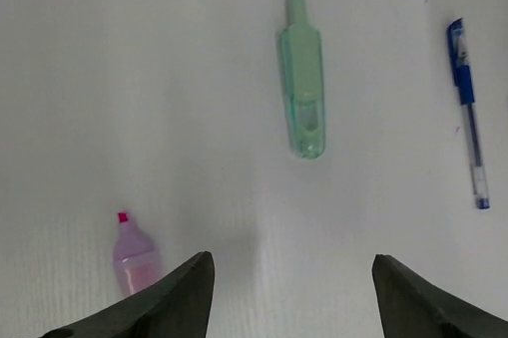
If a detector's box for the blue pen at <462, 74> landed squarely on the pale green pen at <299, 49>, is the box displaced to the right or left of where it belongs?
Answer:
Left
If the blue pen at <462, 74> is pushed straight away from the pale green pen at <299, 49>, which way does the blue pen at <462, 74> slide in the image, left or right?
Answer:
Right
